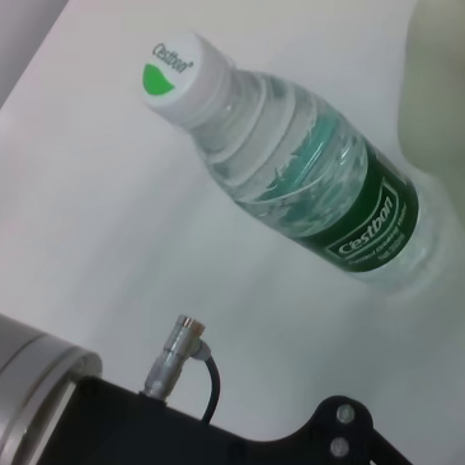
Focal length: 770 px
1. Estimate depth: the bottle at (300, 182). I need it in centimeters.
31.6 cm.
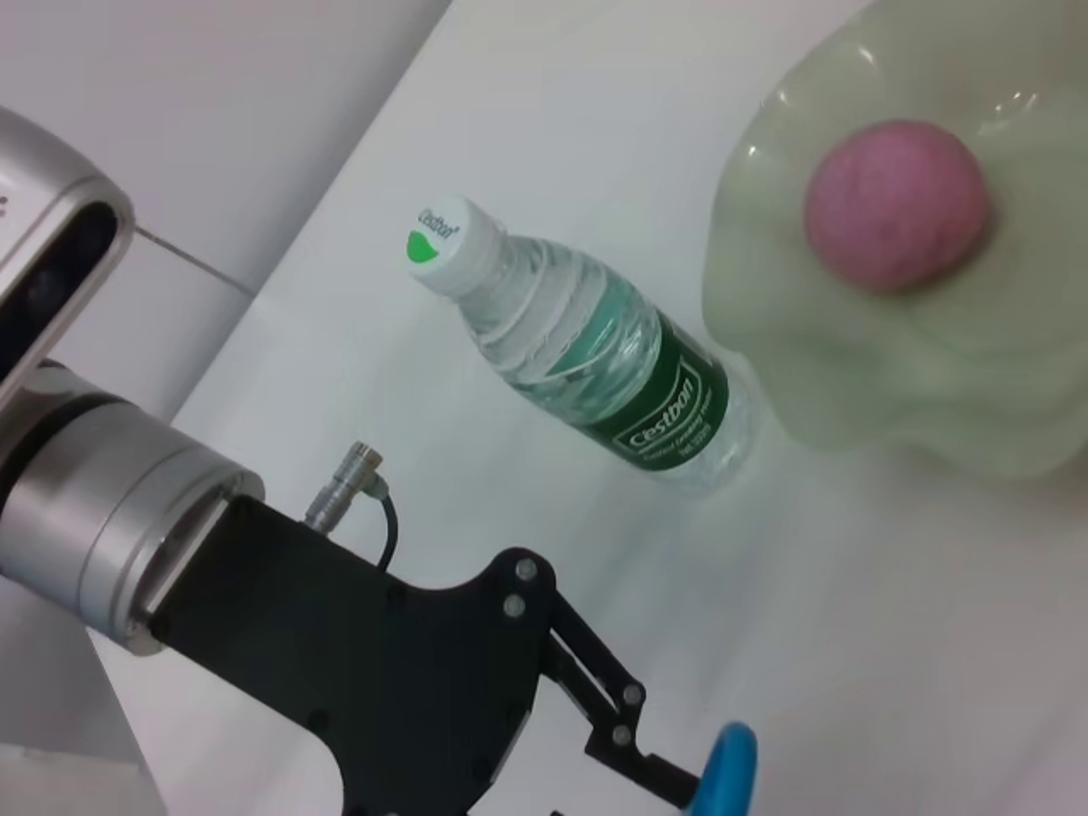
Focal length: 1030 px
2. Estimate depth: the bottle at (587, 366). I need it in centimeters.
37.2 cm.
